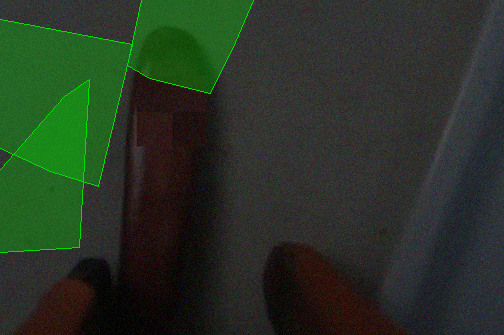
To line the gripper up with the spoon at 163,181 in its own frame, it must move 2.7 cm up.
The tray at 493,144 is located 6.6 cm from the end effector's fingertips.
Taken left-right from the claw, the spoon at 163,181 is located 0.6 cm to the left.
